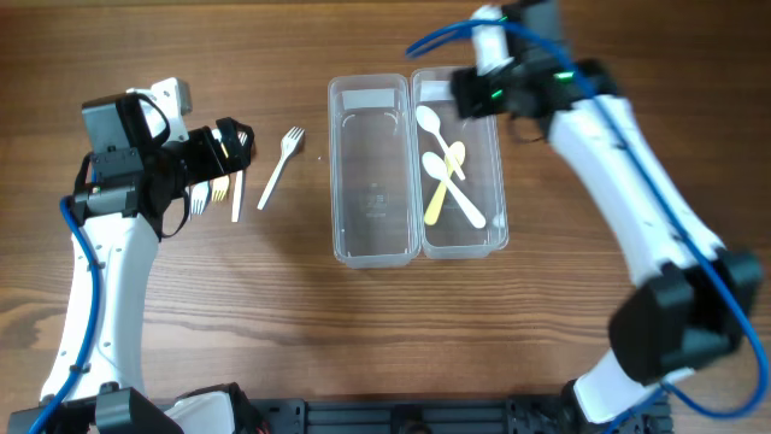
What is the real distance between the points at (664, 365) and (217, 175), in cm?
53.0
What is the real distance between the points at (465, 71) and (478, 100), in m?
0.04
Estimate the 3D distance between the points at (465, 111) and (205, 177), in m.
0.35
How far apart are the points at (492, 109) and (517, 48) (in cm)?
11.8
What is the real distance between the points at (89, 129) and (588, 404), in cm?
63.5
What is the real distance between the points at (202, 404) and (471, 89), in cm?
49.3
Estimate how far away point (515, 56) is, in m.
0.61
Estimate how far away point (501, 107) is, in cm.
71.4
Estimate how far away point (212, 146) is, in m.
0.68
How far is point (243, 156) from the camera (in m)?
0.70
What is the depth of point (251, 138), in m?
0.75
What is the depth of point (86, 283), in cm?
46.5
